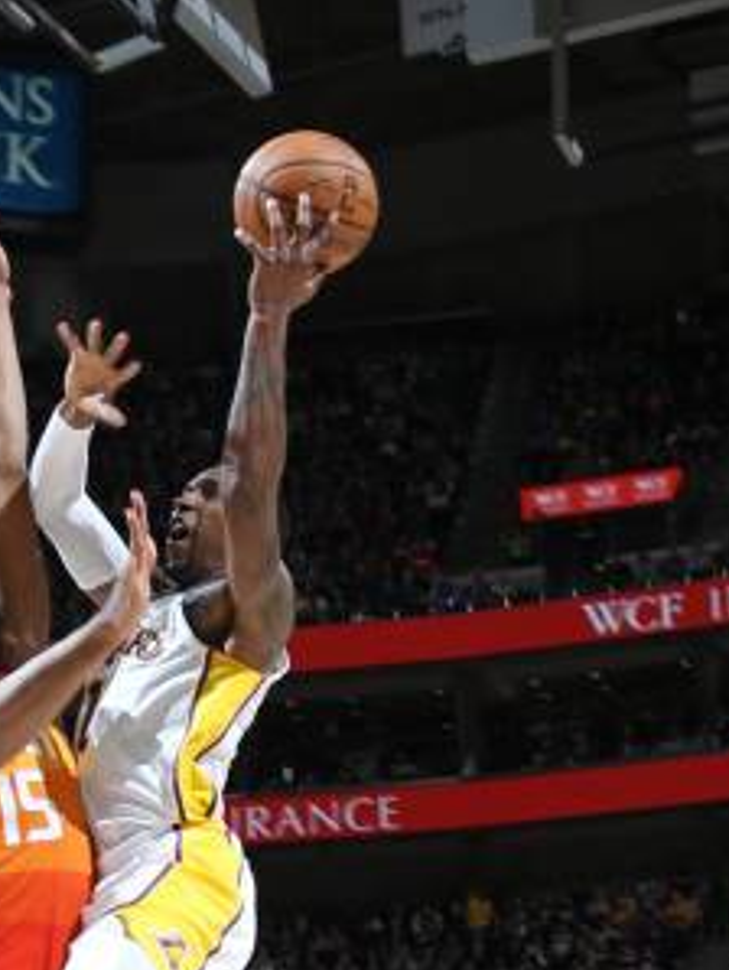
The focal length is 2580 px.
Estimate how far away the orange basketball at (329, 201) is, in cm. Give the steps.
Opposite edges: (231, 202), (380, 202)
True size ≈ 28.9 cm
Size in the image = 380 − 231 = 149 px
Distance = focal length × true size / size in the image = 2580 × 28.9 / 149 = 500.4 cm
